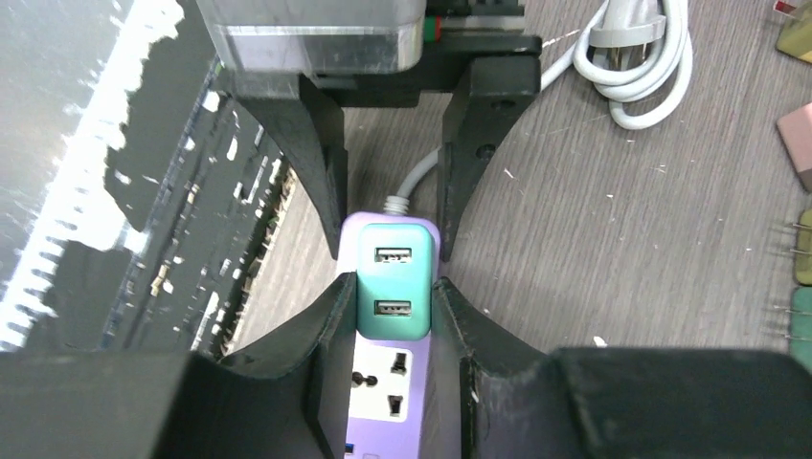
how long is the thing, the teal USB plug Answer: 0.039 meters
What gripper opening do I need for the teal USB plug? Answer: 0.025 meters
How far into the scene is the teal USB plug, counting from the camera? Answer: 0.139 meters
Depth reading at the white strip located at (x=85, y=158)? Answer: 0.248 meters
